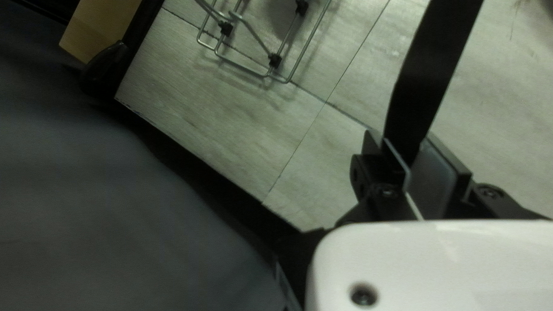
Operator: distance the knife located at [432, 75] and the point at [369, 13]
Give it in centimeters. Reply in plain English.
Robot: Roughly 33.3 cm in a straight line.
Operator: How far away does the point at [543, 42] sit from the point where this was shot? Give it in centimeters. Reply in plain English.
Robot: 35.4 cm from the camera.
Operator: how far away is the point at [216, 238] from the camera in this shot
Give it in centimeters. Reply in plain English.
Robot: Estimated at 39.9 cm.
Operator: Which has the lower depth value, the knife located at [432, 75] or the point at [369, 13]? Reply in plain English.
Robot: The nearer one is the knife located at [432, 75].
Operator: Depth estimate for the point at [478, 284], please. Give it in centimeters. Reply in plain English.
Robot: The point at [478, 284] sits about 6.5 cm away.
